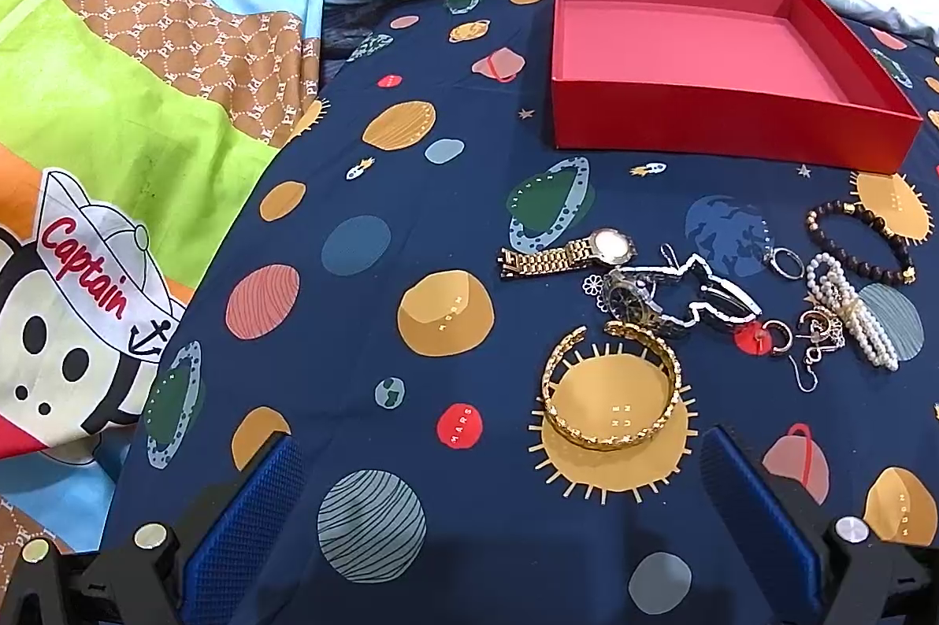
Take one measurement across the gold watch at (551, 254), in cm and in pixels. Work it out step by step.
Actual span ≈ 6.6 cm
Endpoints: (499, 261), (632, 244)
Apparent span = √((632 − 499)² + (261 − 244)²) = 134 px
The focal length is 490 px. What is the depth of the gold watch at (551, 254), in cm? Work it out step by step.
Depth = focal length × actual span / apparent span = 490 × 6.6 / 134 = 24.1 cm
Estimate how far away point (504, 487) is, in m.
0.179
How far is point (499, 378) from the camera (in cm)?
20.7
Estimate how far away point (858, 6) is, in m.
0.356
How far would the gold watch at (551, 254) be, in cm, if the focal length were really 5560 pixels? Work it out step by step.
Depth = focal length × actual span / apparent span = 5560 × 6.6 / 134 = 273.9 cm
